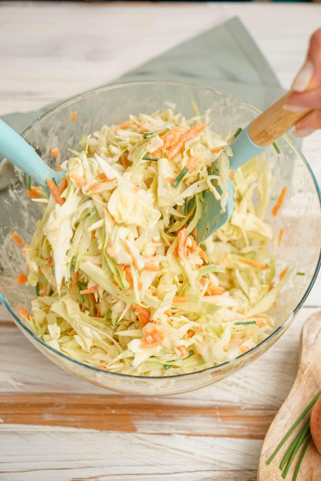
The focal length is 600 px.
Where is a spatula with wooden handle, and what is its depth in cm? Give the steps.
Position in the image: (242, 155)
Endpoints: (196, 237), (289, 92)
Span in pixels = sqrt((289 - 196)^2 + (237 - 92)^2) = 172 px
Real span ≈ 13.0 cm
Distance = focal length * real span / span in pixels = 600 * 13.0 / 172 = 45.3 cm
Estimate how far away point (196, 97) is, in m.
0.591
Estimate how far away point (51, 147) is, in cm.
57.8
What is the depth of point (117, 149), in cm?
51.2
